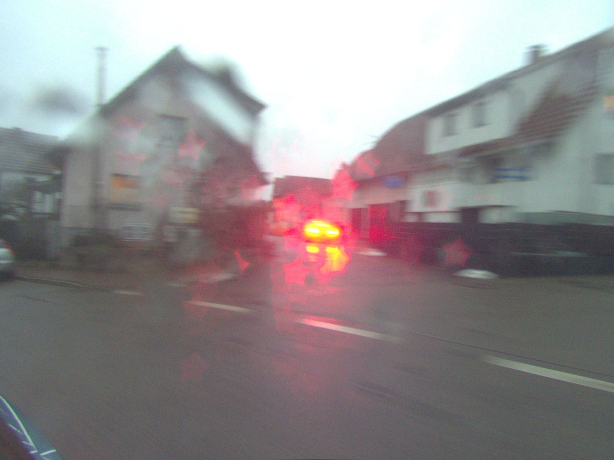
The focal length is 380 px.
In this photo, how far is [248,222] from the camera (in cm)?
1383

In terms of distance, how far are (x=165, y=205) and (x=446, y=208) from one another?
1194cm

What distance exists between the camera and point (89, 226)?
15773 mm

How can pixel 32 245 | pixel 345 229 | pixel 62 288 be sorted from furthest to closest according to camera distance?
pixel 345 229, pixel 32 245, pixel 62 288

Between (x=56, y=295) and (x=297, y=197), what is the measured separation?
121 feet

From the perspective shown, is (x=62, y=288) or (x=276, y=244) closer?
(x=62, y=288)

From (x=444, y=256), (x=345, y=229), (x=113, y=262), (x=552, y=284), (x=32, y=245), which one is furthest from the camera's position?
(x=345, y=229)

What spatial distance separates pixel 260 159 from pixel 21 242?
416 inches

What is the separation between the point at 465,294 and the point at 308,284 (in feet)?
12.4

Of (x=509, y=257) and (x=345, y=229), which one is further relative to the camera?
(x=345, y=229)

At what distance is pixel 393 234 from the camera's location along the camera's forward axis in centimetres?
1510

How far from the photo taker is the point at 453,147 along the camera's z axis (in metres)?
17.5

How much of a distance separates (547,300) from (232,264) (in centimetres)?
902

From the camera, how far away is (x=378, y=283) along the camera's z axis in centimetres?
969

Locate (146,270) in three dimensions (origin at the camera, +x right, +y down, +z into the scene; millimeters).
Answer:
(-4942, 1218, 11991)

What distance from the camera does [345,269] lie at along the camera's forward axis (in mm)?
11827

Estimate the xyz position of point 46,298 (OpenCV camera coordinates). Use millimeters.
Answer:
(-6149, 1567, 9287)

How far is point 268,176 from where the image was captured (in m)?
13.7

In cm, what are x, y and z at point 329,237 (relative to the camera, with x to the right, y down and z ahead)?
(140, 42, 2316)

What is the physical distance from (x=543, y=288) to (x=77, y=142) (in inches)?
661

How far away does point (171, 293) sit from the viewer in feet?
40.2

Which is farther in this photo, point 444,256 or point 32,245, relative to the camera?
point 32,245

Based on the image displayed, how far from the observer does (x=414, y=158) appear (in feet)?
68.4
